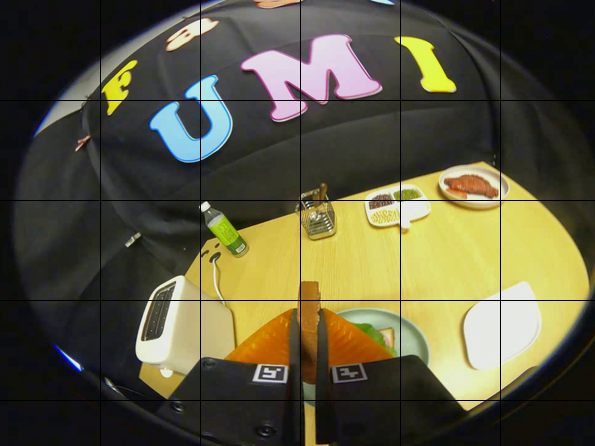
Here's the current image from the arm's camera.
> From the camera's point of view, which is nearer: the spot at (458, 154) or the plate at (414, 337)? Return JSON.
{"answer": "plate at (414, 337)"}
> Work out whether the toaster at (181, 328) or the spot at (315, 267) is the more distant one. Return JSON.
{"answer": "spot at (315, 267)"}
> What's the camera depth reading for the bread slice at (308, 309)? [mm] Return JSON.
{"answer_mm": 124}
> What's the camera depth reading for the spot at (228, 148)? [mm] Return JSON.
{"answer_mm": 597}
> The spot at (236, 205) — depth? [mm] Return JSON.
{"answer_mm": 733}
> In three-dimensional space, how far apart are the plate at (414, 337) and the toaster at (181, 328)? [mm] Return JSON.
{"answer_mm": 325}
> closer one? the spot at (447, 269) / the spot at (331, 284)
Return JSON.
{"answer": "spot at (447, 269)"}
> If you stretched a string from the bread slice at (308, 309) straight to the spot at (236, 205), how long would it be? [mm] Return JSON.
{"answer_mm": 667}
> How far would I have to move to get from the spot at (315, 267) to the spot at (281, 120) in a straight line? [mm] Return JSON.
{"answer_mm": 476}
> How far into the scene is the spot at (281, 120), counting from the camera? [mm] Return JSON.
{"answer_mm": 526}
